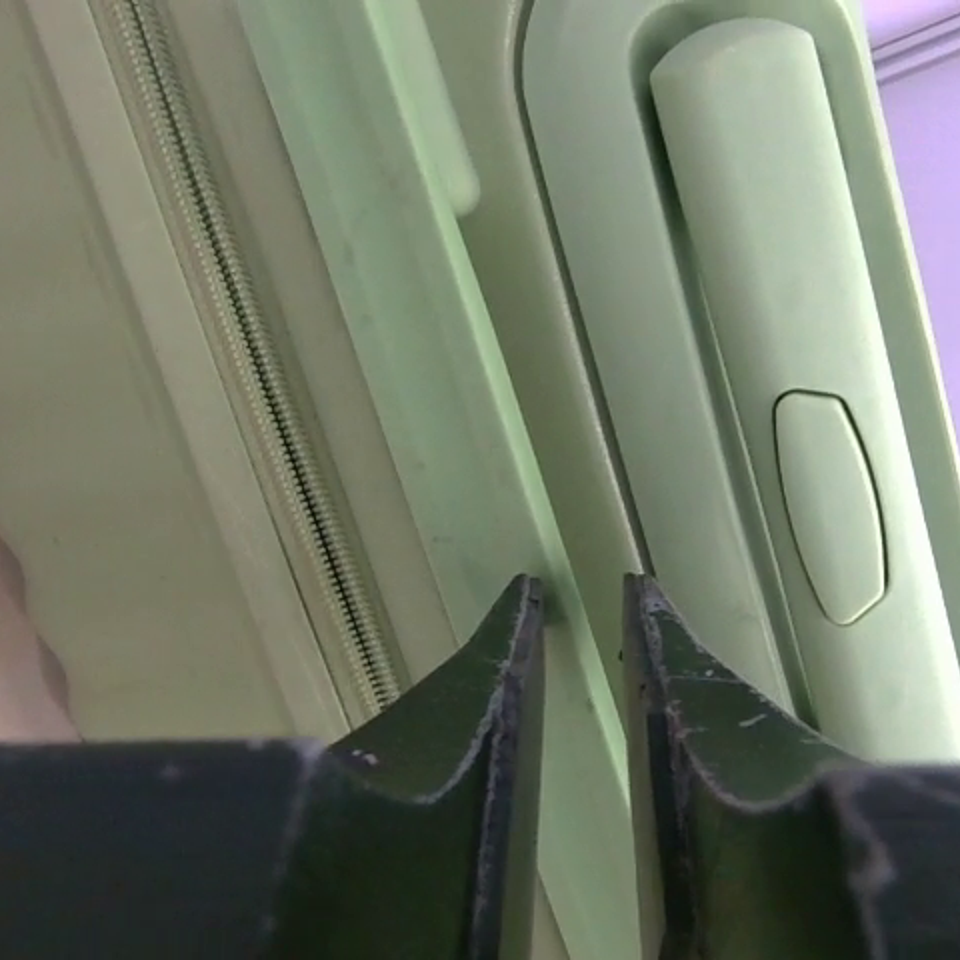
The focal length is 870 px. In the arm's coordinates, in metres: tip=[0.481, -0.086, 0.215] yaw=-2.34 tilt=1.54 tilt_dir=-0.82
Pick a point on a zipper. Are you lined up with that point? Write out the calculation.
Zipper: at (175, 139)
Going straight down, the gripper lands at: (371, 651)
Error right in the image: about -0.076 m
Error up in the image: about 0.061 m
Image right, in the arm's axes = (cos(yaw), sin(yaw)) = (cos(-2.34), sin(-2.34)) = (-0.696, -0.718)
Image up, in the arm's axes = (-sin(yaw), cos(yaw)) = (0.718, -0.696)
Move = error right * image right + error up * image up = -0.076 * (-0.696, -0.718) + 0.061 * (0.718, -0.696) = (0.097, 0.012) m
Goal = tip + move = (0.481, -0.086) + (0.097, 0.012) = (0.578, -0.074) m
Distance to move = sqrt(0.097^2 + 0.012^2) = 0.098 m
Lined up (within 0.02 m)? 0.098 >= 0.02, so no
